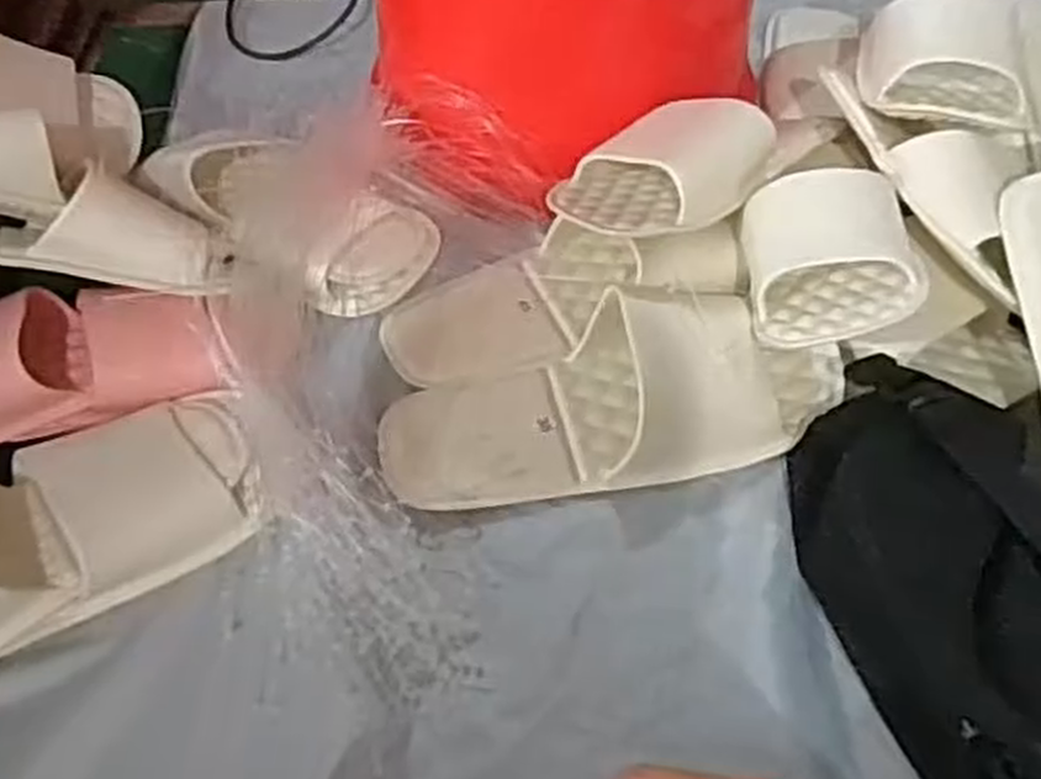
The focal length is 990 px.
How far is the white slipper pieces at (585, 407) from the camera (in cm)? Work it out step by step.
Edges: (378, 422), (840, 362)
Physical size ≈ 26.5 cm
Size in pixels = √((840 − 378)² + (422 − 362)²) = 466 px
Distance from the camera = focal length × physical size ÷ size in pixels = 990 × 26.5 ÷ 466 = 56.3 cm
